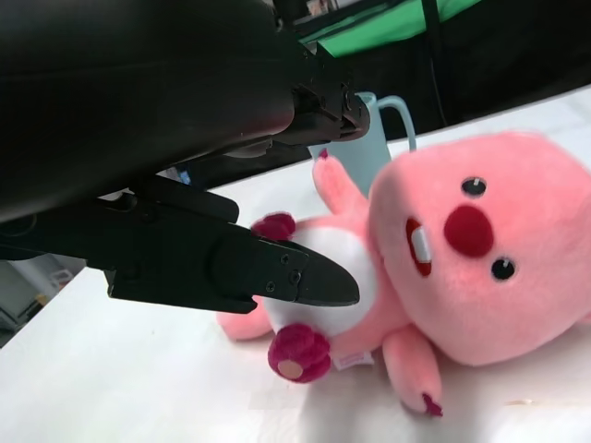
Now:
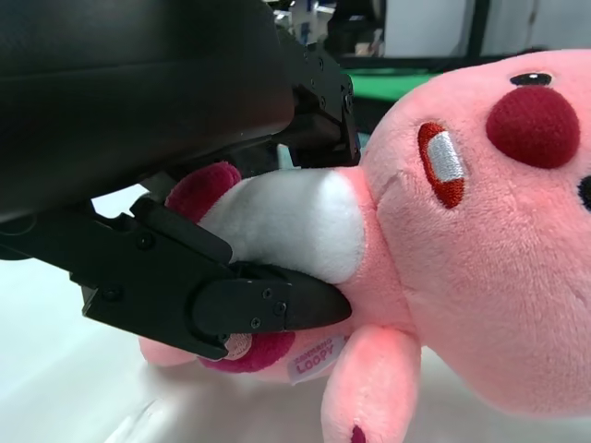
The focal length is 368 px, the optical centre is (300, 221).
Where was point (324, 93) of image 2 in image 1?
on the gripper
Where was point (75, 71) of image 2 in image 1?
on the gripper
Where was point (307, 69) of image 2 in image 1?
on the gripper
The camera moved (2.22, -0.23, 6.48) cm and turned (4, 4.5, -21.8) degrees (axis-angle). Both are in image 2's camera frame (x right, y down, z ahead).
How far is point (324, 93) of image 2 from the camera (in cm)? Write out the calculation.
In image 1: it moves with the camera, so can't triangulate
Depth ≈ 12.9 cm
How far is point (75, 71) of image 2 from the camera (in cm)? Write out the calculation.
In image 1: it moves with the camera, so can't triangulate
Depth ≈ 5.7 cm
